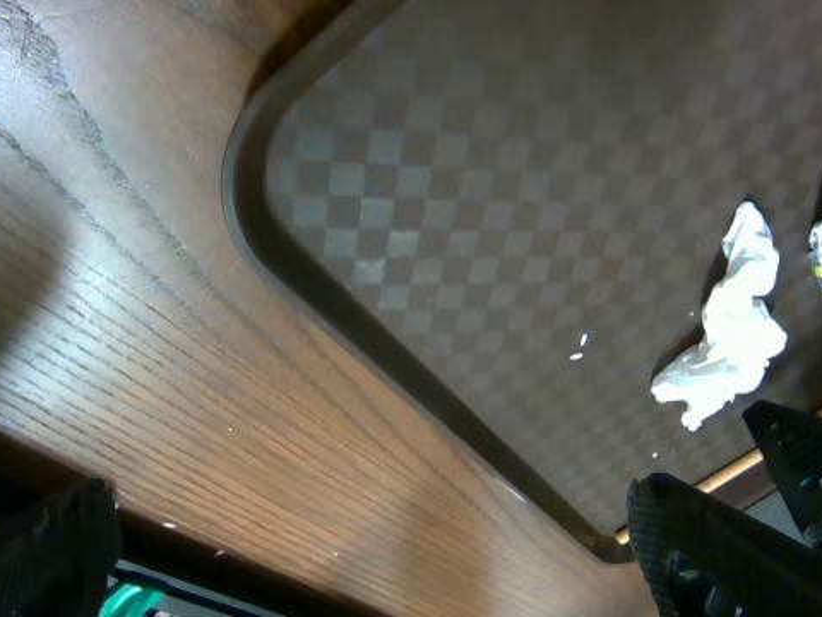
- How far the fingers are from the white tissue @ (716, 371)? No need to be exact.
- Around 10 in, I'd say.
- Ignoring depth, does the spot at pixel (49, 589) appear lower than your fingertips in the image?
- Yes.
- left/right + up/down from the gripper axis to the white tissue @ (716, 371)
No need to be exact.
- Move the gripper 7 in to the right and 3 in down.
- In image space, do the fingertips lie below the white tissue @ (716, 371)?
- Yes.
